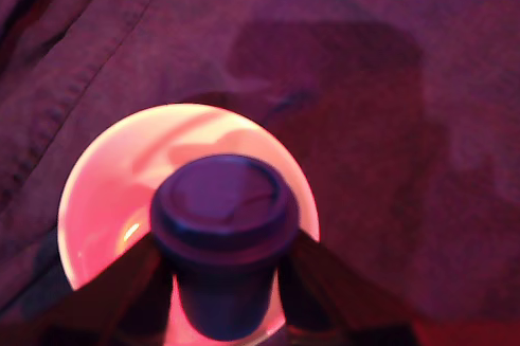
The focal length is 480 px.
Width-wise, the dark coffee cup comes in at 2.9 cm.
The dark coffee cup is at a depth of 9.8 cm.
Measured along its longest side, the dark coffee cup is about 4.2 cm.
